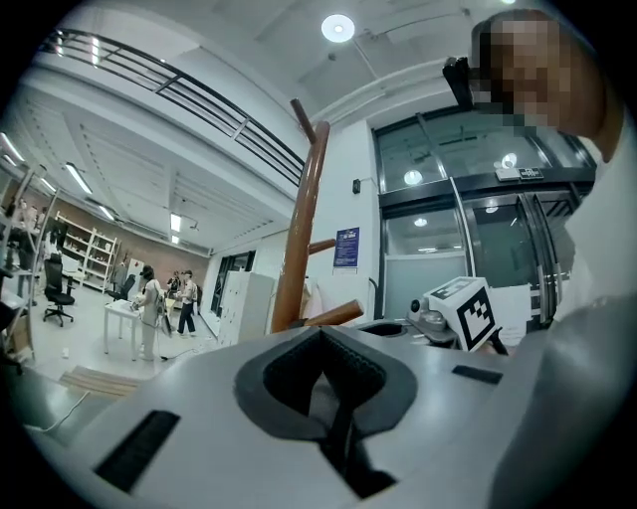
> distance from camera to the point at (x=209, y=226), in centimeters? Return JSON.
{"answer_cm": 332.4}
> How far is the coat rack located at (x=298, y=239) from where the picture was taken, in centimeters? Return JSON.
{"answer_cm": 20.2}
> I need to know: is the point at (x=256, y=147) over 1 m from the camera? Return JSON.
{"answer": true}
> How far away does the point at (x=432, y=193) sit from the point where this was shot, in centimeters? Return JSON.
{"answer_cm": 144.3}
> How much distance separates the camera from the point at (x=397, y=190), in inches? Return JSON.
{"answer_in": 68.8}
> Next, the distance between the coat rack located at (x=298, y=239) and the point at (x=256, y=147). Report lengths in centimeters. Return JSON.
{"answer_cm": 251.3}
